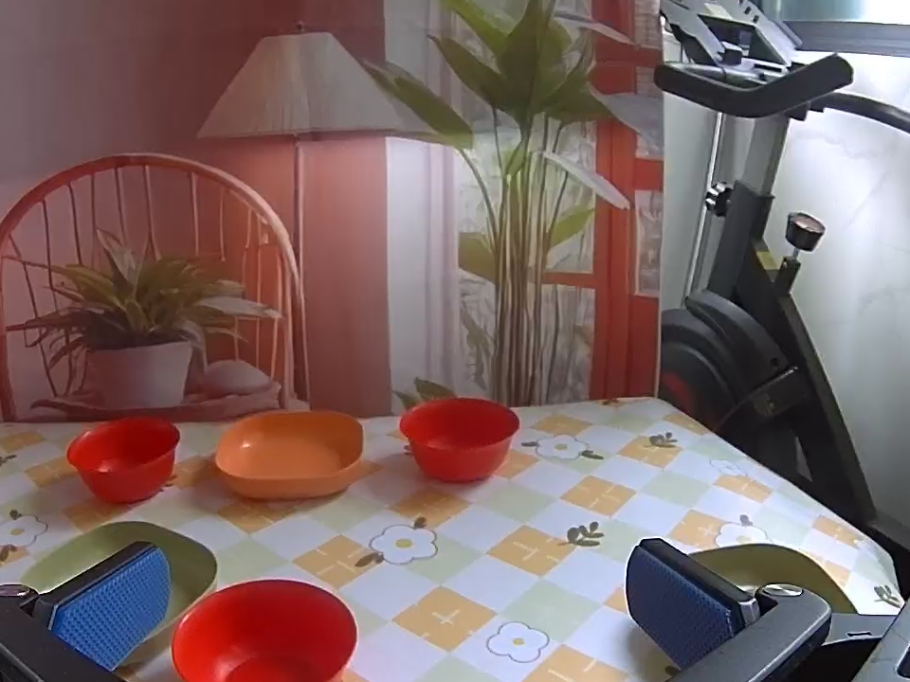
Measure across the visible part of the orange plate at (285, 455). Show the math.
Physical size ~ 14.8 cm
Edges: (215, 455), (361, 455)
Size in pixels = 361 - 215 = 146 px
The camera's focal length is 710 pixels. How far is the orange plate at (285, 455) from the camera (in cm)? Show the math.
Distance = focal length * physical size / size in pixels = 710 * 14.8 / 146 = 72.0 cm
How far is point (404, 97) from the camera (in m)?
0.814
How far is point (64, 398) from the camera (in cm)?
88.6
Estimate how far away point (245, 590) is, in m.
0.460
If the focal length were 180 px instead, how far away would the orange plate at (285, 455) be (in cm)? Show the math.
Distance = focal length * physical size / size in pixels = 180 * 14.8 / 146 = 18.2 cm
